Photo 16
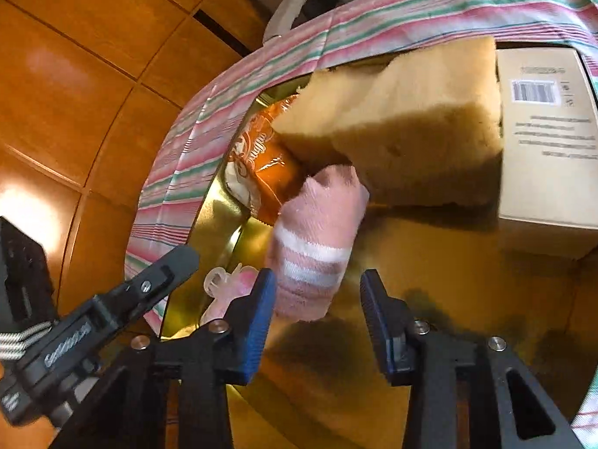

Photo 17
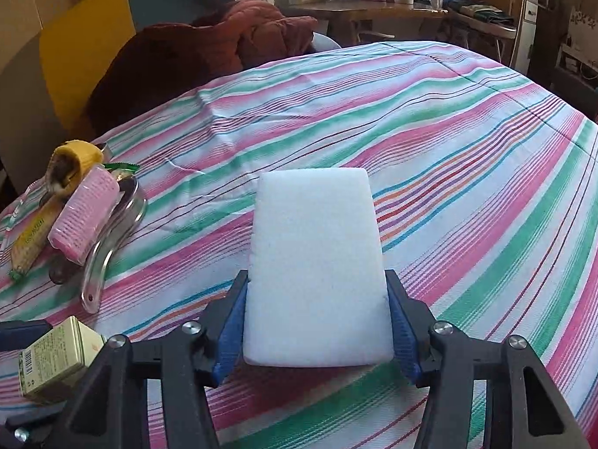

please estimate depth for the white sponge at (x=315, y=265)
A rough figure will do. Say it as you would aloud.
eleven centimetres
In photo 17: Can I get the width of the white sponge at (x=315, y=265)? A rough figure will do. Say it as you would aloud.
six centimetres
